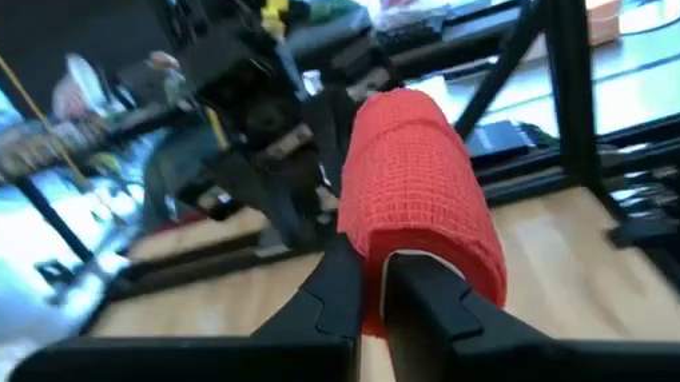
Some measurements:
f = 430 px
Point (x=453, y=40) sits 81.2 cm from the camera.
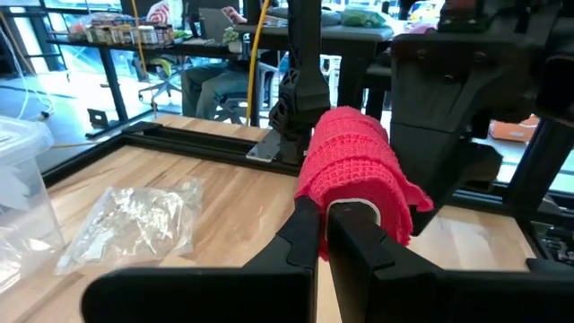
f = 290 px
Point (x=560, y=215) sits 41.5 cm from the camera.
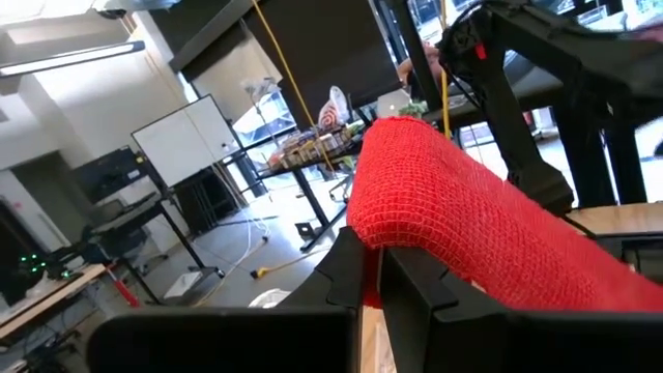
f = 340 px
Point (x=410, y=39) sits 92.7 cm from the camera.
